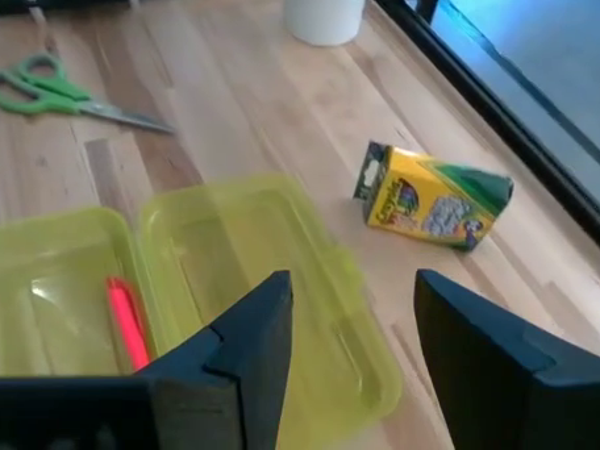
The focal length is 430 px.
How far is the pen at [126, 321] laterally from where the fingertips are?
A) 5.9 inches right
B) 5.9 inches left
B)

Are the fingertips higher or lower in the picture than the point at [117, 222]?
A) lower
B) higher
A)

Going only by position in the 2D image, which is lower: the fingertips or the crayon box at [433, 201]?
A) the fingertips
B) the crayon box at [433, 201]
A)

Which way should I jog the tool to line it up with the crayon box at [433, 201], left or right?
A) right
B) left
A)

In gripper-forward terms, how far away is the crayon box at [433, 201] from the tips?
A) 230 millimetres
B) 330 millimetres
A)

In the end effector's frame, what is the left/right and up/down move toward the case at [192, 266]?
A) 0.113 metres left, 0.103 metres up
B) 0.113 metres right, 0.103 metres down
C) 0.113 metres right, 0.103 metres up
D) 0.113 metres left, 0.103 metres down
D)

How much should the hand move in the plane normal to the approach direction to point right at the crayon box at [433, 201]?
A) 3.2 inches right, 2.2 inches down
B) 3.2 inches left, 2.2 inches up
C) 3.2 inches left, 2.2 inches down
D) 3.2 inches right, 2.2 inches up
A)

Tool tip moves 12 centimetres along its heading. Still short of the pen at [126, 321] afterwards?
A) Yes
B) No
A)

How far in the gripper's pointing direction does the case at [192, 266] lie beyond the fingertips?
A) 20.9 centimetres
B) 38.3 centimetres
A)

